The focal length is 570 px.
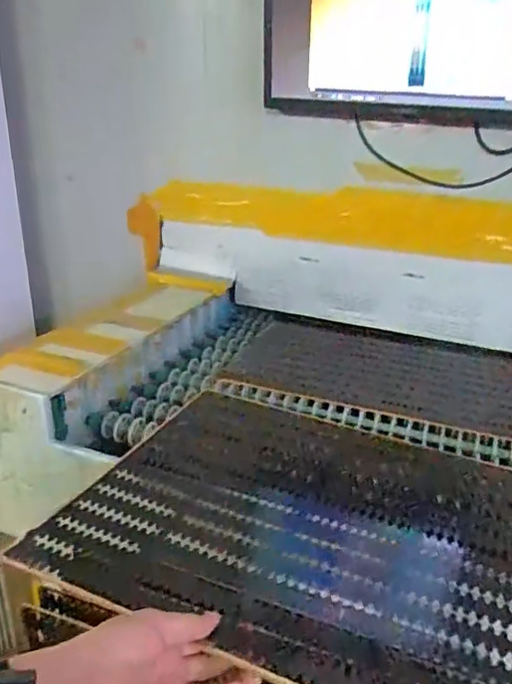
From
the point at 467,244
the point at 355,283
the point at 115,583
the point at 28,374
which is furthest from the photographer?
the point at 355,283

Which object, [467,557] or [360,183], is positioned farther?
[360,183]

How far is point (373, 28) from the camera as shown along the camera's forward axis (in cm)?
87.4

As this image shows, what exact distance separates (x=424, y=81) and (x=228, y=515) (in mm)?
711

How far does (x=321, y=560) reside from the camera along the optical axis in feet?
1.885

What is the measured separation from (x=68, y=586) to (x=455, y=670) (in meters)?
0.352

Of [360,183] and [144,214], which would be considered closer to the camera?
[360,183]

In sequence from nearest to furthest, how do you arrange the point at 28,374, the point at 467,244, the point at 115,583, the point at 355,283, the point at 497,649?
the point at 497,649, the point at 115,583, the point at 28,374, the point at 467,244, the point at 355,283

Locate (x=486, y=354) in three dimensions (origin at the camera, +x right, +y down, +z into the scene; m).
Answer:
(0.415, 0.023, 1.018)

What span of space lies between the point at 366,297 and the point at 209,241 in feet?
1.127

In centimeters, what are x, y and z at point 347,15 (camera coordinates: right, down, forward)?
(14.0, -49.7, 87.4)

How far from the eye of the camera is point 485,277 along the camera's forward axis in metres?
1.019

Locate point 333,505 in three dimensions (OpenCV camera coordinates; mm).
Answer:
(89, 187, 650)

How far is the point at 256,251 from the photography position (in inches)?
45.44

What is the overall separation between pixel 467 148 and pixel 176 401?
0.625 m

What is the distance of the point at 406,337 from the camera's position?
1.087 m

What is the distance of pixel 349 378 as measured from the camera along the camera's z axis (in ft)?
3.288

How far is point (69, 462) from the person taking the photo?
0.764 m

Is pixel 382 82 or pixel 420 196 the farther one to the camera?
pixel 420 196

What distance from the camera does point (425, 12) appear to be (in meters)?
0.839

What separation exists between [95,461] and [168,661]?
0.355 m

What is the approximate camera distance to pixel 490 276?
3.335 ft

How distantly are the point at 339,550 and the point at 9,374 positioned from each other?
487 mm
